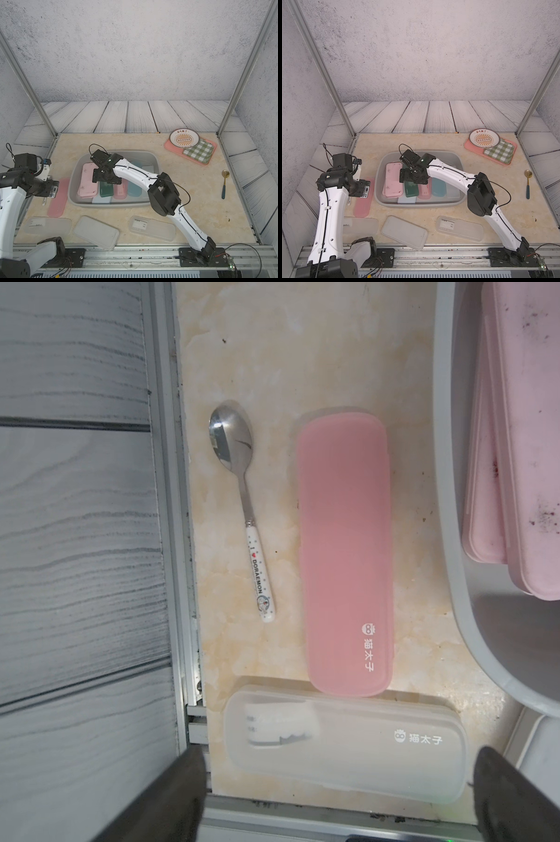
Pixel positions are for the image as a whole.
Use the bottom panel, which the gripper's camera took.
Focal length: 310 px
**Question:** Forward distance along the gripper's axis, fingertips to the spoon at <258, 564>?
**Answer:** That'd be 0.189 m.

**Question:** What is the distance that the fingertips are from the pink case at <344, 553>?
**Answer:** 0.171 m from the fingertips.

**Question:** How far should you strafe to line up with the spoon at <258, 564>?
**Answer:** Estimate: 0.061 m to the left.

